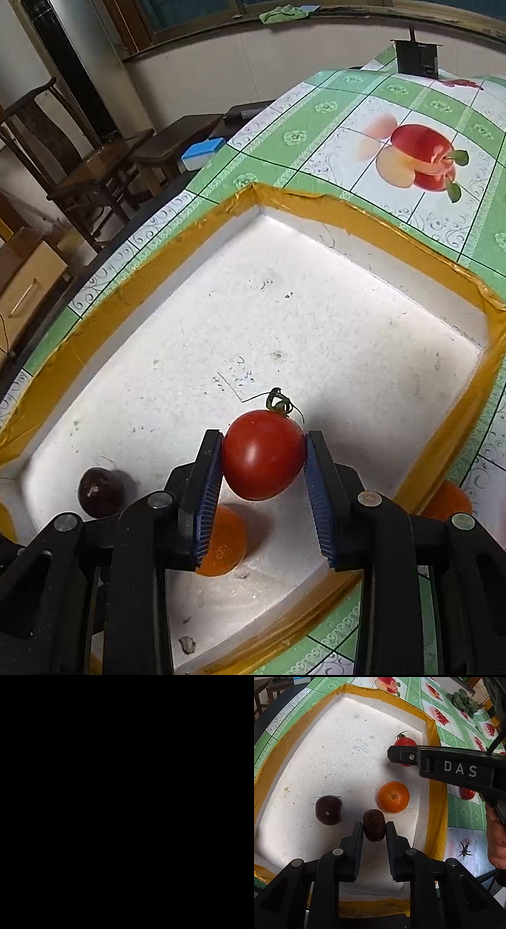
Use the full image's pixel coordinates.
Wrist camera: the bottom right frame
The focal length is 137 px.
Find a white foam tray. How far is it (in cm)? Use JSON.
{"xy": [345, 738], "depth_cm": 18.4}
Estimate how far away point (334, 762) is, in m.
0.165
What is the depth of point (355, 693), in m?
0.205
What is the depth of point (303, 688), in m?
0.209
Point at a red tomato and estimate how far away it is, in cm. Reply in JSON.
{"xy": [466, 793], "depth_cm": 20.9}
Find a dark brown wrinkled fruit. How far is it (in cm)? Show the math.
Position in the image: (374, 828)
Edge pixels: (373, 808), (376, 842)
Size in pixels = sqrt((376 - 373)**2 + (842 - 808)**2) = 34 px
True size ~ 3.0 cm
Distance = focal length * true size / size in pixels = 137 * 3.0 / 34 = 12.1 cm
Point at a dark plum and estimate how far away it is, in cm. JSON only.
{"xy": [328, 809], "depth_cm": 12.2}
